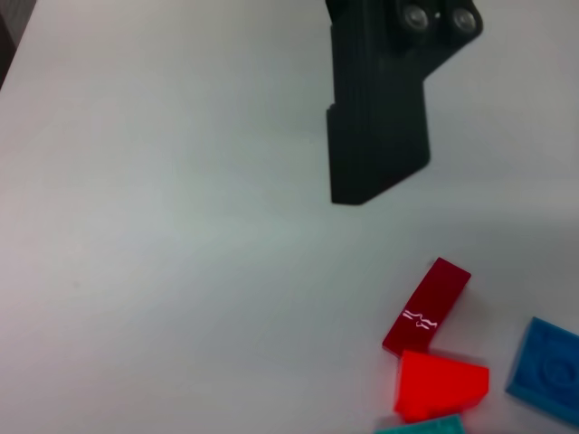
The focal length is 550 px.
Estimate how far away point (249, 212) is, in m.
0.265
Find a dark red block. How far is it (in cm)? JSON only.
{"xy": [425, 306], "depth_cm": 22.2}
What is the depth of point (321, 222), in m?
0.261
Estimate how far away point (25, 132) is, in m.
0.297
